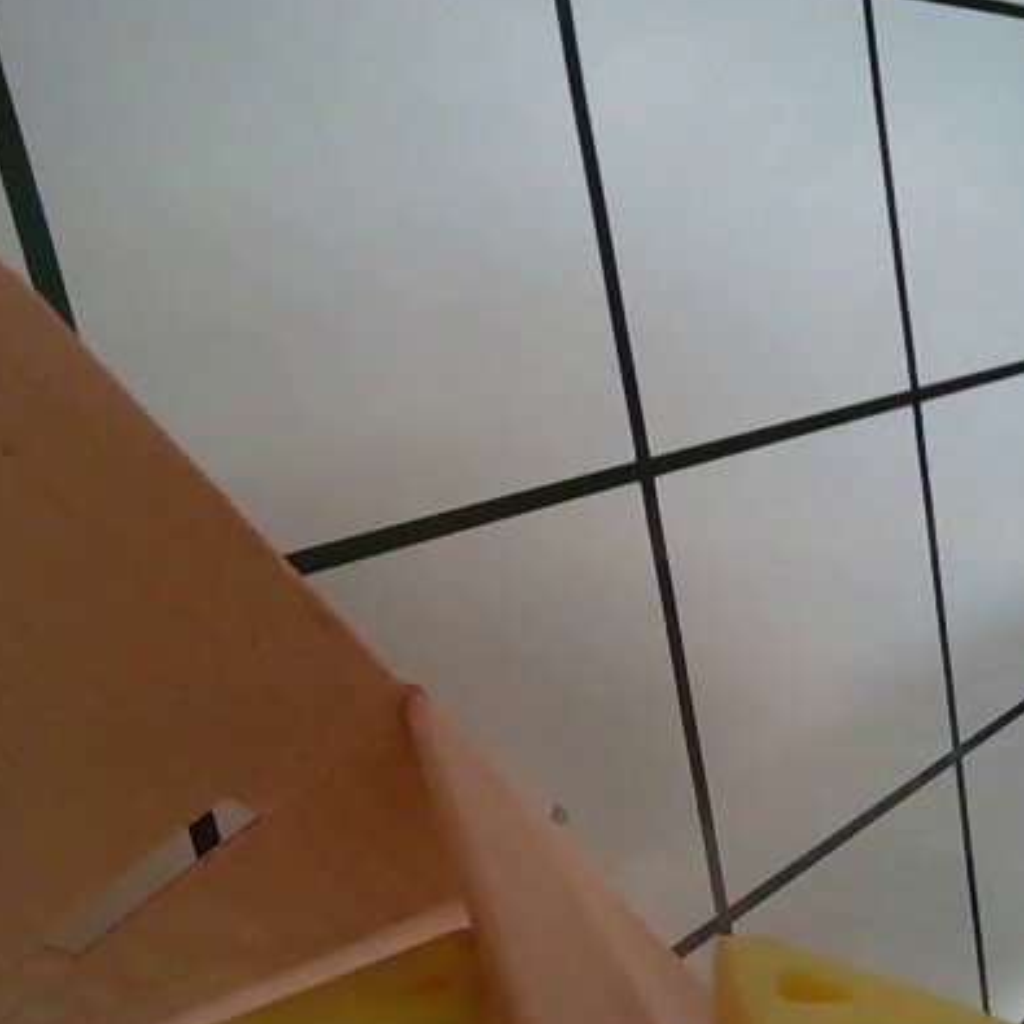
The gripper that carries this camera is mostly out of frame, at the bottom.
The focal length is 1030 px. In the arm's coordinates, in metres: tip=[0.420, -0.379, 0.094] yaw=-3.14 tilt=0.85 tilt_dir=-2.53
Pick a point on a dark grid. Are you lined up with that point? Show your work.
Dark grid: pixel (392, 535)
Where the gripper would land if lowered straight down: (242, 830)
Gap right in the picture: about 0.025 m
Gap up in the picture: about 0.046 m
Picture right, in the arm's axes = (cos(yaw), sin(yaw)) = (cos(-3.14), sin(-3.14)) = (-1.000, -0.002)
Picture up, in the arm's axes = (-sin(yaw), cos(yaw)) = (0.002, -1.000)
Move = gap right * picture right + gap up * picture up = 0.025 * (-1.000, -0.002) + 0.046 * (0.002, -1.000) = (-0.025, -0.046) m
Goal = tip + move = (0.420, -0.379) + (-0.025, -0.046) = (0.395, -0.425) m
Distance to move = sqrt((-0.025)^2 + (-0.046)^2) = 0.052 m
Lined up (within 0.02 m)? 0.052 >= 0.02, so no
